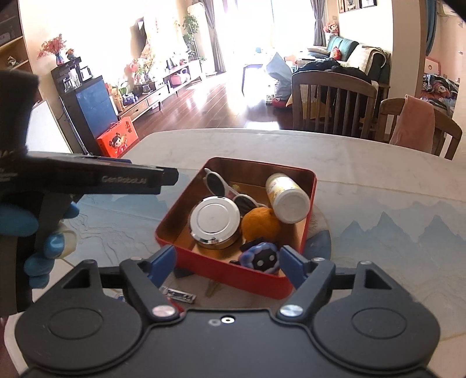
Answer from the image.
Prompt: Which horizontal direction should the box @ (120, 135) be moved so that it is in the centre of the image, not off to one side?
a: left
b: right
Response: b

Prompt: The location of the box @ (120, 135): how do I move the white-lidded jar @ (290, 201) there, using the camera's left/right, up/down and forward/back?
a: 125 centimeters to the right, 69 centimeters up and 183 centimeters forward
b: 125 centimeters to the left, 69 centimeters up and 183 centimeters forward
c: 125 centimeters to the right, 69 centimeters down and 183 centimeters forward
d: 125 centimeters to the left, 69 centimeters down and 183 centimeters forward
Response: b

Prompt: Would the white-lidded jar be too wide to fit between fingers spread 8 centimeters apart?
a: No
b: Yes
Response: a

